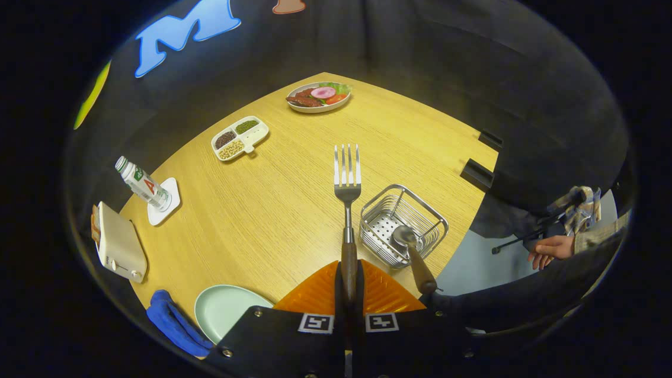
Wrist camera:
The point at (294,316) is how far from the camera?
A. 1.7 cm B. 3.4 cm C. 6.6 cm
C.
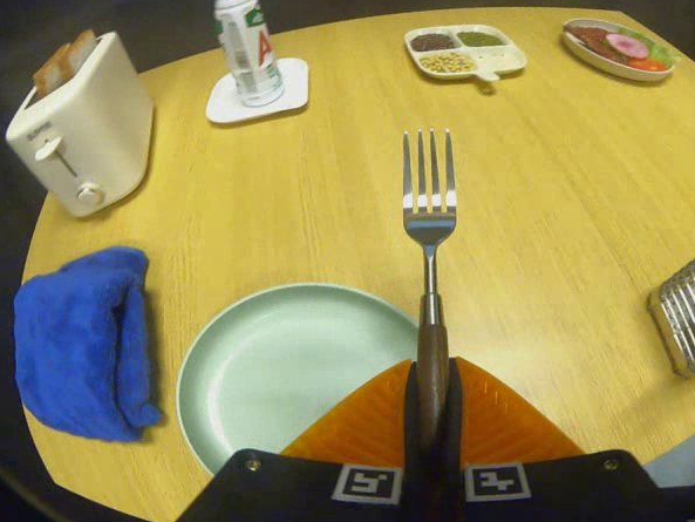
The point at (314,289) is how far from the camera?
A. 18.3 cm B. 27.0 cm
B.
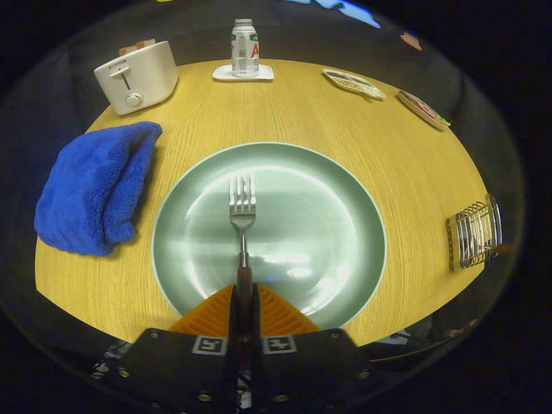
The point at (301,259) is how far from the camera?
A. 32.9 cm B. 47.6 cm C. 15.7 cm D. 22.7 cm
C.
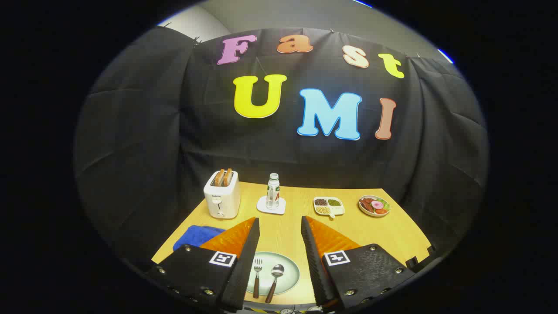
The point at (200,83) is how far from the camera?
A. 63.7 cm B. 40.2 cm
A.
